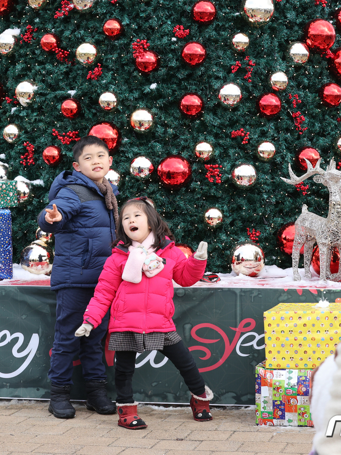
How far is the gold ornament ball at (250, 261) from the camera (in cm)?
557.8
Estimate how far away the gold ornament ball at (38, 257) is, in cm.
570.3
